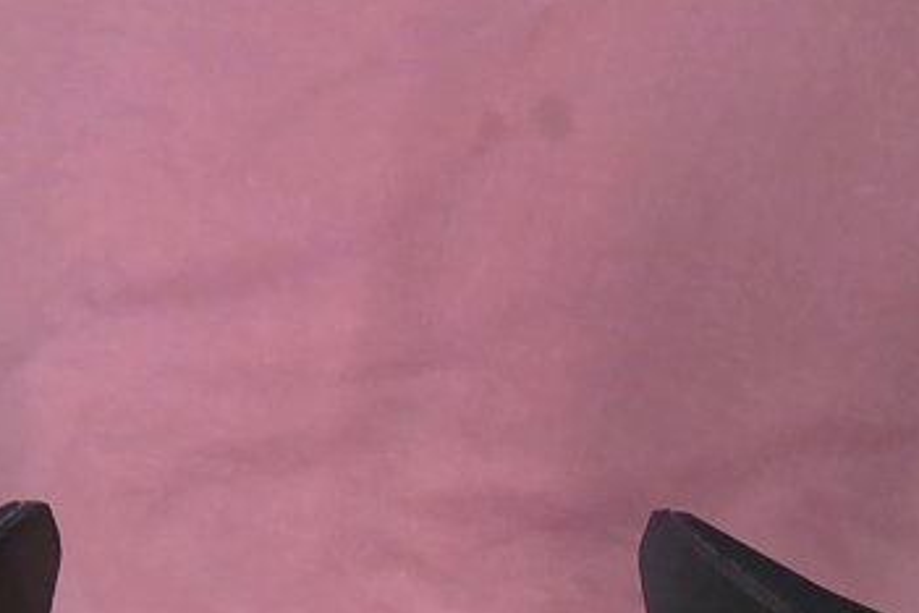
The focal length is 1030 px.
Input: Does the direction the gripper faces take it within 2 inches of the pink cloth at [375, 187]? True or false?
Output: False.
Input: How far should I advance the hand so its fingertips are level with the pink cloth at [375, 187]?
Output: 0.177 meters.
